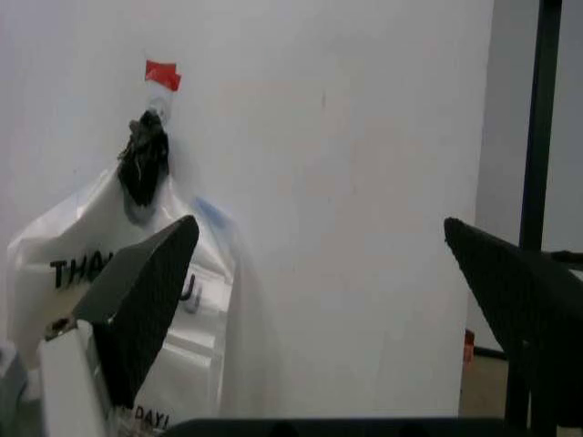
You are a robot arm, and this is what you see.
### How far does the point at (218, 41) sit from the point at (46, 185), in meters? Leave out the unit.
0.328

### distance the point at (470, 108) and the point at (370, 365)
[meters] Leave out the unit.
0.333

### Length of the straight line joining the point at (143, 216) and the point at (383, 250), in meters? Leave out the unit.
0.364

